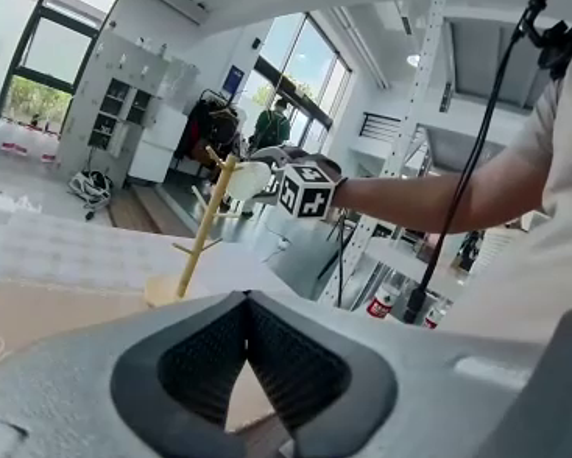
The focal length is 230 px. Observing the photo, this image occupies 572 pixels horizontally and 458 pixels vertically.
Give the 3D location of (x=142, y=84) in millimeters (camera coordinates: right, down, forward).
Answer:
(-1691, -1668, 2123)

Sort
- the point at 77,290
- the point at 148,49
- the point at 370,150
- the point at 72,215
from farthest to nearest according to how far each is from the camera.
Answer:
the point at 370,150
the point at 148,49
the point at 72,215
the point at 77,290

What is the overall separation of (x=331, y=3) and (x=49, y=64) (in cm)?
338.9

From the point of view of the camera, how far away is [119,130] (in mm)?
2154

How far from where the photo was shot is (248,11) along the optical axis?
1924 millimetres

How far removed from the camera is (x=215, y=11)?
224.5 cm

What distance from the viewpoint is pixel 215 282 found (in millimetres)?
640

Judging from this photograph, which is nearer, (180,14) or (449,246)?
(449,246)

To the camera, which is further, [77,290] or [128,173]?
[128,173]

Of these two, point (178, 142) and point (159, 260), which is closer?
point (159, 260)

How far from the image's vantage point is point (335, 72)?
4.78 m

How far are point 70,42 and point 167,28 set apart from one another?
133.9 centimetres

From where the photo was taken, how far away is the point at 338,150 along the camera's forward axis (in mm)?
5334

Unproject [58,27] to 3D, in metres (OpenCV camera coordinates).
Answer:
(-2.783, -2.365, 1.388)

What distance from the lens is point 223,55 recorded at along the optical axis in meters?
2.94

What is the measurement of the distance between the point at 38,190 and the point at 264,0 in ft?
10.17

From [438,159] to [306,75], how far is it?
14.773ft

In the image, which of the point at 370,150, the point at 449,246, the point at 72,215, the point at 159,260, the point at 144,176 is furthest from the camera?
the point at 370,150

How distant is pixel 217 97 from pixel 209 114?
0.36 meters

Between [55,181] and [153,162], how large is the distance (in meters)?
1.23

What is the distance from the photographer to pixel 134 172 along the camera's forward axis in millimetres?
2545

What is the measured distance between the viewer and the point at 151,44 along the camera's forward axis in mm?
1986

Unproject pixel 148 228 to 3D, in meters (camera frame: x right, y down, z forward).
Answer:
(-1.273, 0.033, 2.000)
